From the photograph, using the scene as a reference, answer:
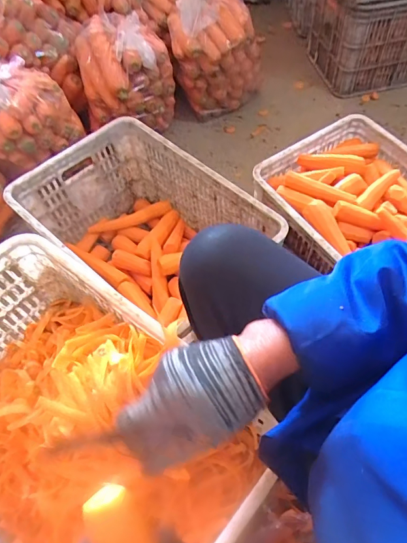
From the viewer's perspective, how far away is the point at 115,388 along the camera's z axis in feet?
1.882

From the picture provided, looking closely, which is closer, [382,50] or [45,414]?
[45,414]

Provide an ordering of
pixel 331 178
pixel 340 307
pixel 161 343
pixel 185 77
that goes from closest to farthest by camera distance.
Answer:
1. pixel 340 307
2. pixel 161 343
3. pixel 331 178
4. pixel 185 77

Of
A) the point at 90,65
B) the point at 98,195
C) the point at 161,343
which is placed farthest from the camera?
the point at 90,65

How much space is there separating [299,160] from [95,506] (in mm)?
808

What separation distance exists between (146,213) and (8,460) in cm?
66.6

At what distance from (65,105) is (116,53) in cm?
20.7

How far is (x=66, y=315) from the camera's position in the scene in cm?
80.5

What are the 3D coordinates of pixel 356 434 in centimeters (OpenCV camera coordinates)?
(10.9, 11.6, 25.1)

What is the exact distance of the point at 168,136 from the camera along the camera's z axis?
1346mm

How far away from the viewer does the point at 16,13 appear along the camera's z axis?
1.232 m

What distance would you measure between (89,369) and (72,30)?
3.695 feet

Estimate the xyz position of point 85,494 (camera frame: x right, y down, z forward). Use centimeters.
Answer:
(-18.6, 35.4, 59.3)

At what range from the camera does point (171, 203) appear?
3.623 ft

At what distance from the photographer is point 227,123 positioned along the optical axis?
1.433m

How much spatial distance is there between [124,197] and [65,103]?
0.965 feet

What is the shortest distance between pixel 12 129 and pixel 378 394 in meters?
1.097

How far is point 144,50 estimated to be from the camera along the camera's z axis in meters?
1.204

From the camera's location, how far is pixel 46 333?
0.830 m

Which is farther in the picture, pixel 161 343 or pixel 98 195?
pixel 98 195

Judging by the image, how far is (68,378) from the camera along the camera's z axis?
630 millimetres

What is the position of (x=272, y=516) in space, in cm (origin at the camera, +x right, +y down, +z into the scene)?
(12.8, 45.8, 65.8)

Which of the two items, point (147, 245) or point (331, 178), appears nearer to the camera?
point (331, 178)
